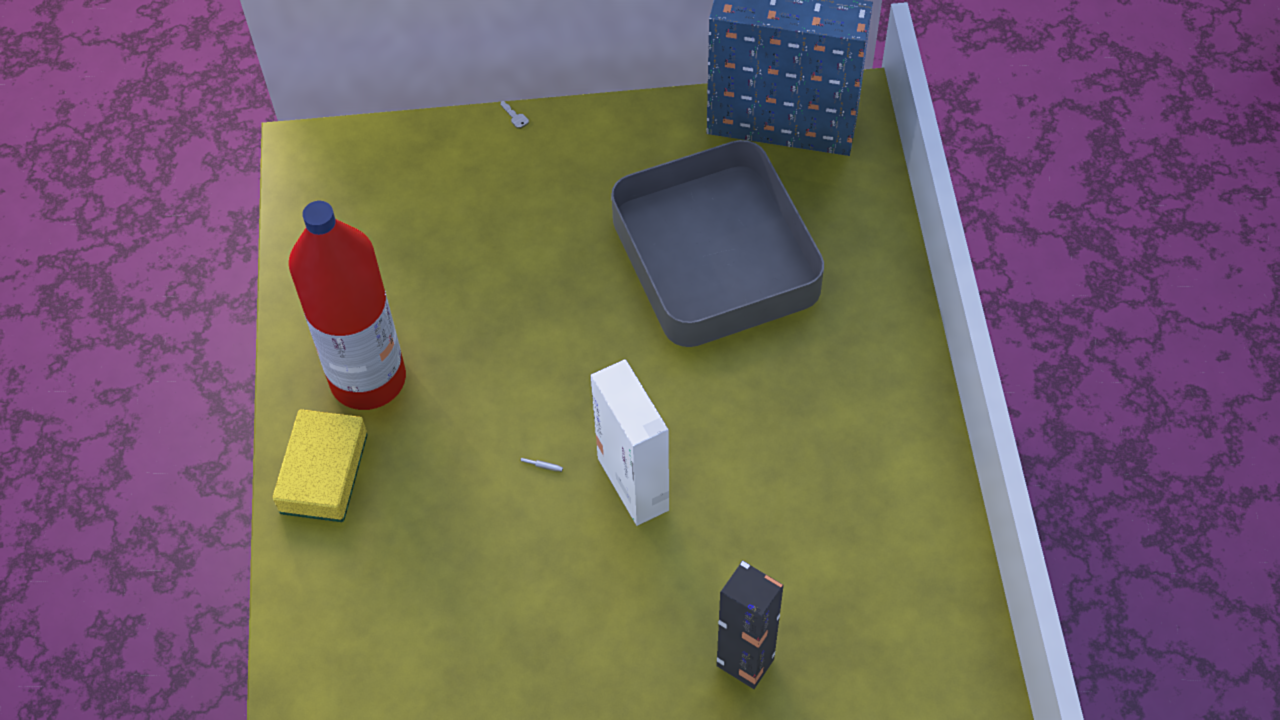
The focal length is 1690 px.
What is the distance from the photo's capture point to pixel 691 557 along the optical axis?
1800 mm

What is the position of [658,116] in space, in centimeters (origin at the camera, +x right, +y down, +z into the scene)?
(2.3, -30.5, 211.8)

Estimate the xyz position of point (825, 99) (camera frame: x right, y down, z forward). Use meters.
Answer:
(0.219, -0.308, 2.000)

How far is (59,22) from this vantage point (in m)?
3.27

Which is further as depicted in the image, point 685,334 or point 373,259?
point 685,334

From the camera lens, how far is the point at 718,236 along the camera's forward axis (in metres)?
2.02

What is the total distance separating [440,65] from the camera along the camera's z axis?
225.1 centimetres

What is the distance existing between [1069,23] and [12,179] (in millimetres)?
1985

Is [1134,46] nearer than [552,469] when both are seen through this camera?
No

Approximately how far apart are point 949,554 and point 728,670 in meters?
0.27

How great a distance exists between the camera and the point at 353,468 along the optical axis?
72.50 inches

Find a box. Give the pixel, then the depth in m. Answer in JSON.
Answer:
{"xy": [787, 71], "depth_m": 1.973}

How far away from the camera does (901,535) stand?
1809mm

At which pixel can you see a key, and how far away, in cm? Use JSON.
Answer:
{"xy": [516, 118], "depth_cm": 211.6}

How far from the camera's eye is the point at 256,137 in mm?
3114

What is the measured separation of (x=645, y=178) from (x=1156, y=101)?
1467mm

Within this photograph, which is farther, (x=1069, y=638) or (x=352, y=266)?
(x=1069, y=638)

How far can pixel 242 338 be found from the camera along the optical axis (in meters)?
2.88

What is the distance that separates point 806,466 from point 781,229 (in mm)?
318
